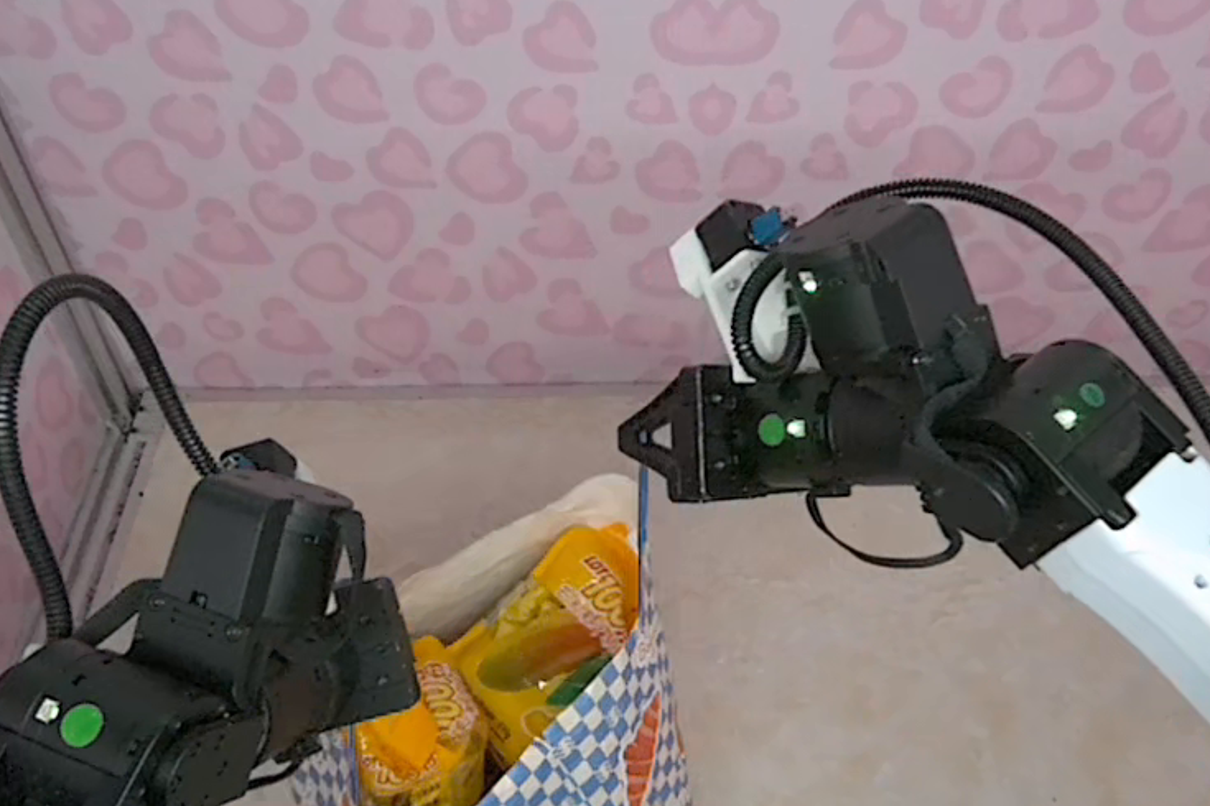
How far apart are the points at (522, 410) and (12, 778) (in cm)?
82.5
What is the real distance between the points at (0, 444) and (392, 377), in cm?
79.4
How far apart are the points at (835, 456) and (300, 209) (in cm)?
70.6
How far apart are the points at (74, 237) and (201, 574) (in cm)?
76.1
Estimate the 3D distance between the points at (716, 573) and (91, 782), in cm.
72.6
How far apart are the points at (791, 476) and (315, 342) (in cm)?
75.7
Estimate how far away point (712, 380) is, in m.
0.583
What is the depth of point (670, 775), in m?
0.783
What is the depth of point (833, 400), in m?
0.555
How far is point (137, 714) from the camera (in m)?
0.431
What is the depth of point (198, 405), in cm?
123.2
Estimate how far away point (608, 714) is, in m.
0.711
